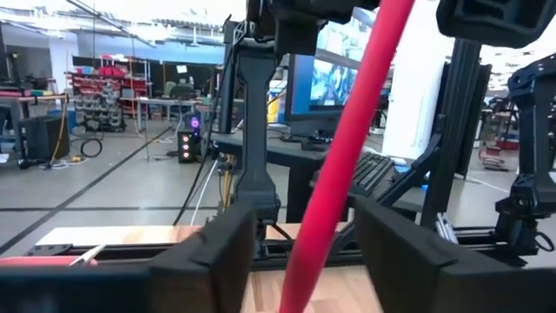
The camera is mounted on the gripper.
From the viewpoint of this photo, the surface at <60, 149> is 365 cm away.
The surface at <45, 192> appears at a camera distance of 273 cm.
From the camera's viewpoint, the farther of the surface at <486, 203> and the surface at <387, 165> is the surface at <486, 203>.
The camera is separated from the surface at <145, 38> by 460 cm.
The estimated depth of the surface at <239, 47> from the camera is 47 cm.
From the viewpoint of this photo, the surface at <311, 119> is 89 cm away.
